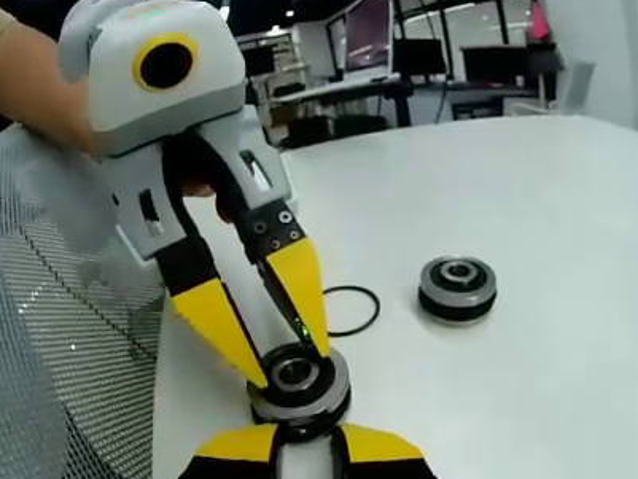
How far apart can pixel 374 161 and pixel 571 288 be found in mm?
331

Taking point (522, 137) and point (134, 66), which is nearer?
point (134, 66)

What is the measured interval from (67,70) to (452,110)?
202.6 centimetres

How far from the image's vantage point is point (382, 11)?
604 mm

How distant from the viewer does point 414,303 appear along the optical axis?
179mm

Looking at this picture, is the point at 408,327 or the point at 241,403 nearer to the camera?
the point at 241,403

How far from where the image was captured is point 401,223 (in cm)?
27.0

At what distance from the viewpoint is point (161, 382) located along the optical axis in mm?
148

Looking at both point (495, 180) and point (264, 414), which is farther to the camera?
point (495, 180)

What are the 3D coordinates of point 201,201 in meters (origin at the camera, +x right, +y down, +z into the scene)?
(-0.150, -0.050, 0.412)

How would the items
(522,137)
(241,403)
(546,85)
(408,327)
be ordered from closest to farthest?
(241,403), (408,327), (522,137), (546,85)

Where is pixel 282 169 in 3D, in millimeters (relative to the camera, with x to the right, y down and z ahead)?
(-17, -32, 151)

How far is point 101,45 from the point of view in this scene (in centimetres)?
9.8

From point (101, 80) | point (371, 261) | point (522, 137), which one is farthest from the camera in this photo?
point (522, 137)

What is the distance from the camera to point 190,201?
16.74 inches

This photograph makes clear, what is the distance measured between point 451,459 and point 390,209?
22.9 cm

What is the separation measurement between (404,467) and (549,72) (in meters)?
2.369

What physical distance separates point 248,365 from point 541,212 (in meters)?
0.275

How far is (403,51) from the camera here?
210.6cm

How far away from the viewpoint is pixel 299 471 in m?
0.102

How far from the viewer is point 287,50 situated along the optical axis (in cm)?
409.7

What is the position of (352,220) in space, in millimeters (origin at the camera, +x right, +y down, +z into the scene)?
(29, -16, 287)

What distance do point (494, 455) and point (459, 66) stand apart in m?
3.854
